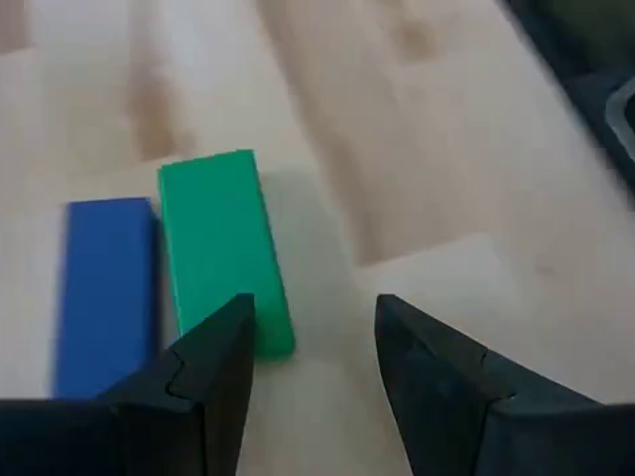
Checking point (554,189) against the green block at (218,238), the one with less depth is the green block at (218,238).
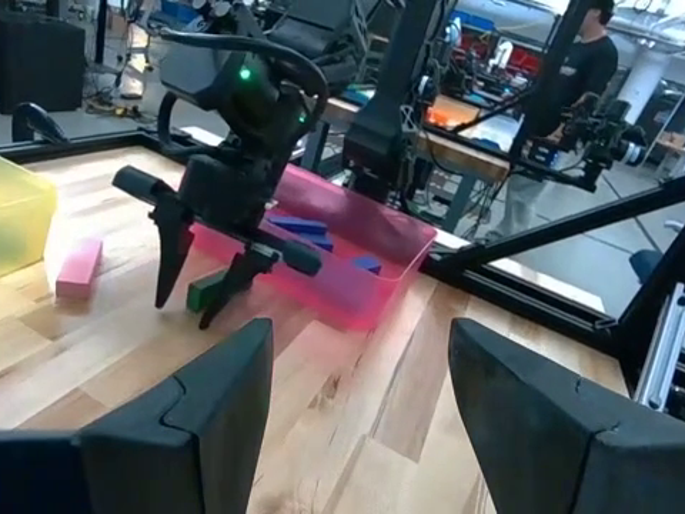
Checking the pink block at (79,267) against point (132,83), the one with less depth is the pink block at (79,267).
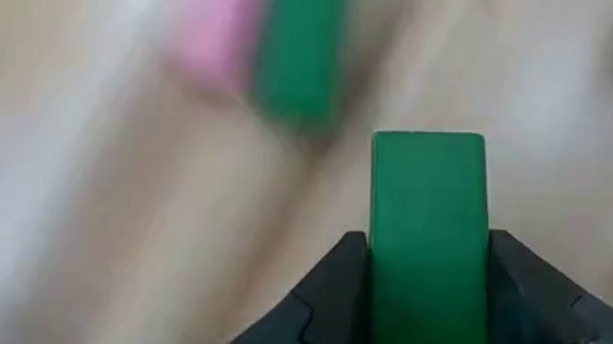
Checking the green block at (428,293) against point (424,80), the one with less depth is the green block at (428,293).
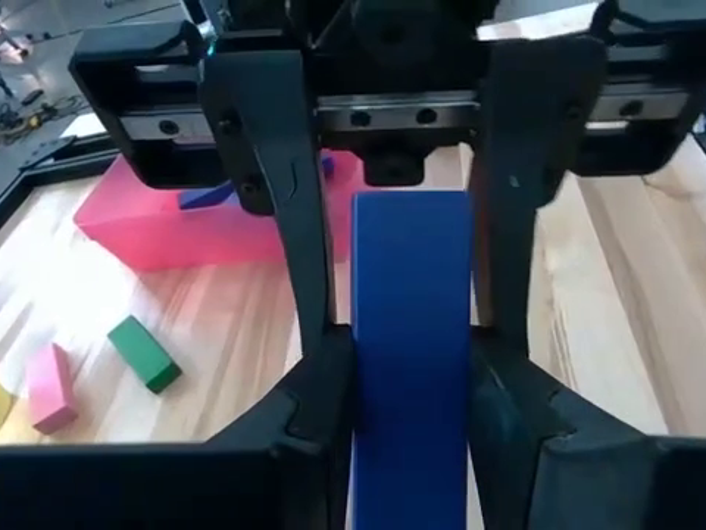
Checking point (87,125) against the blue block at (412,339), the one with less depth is the blue block at (412,339).
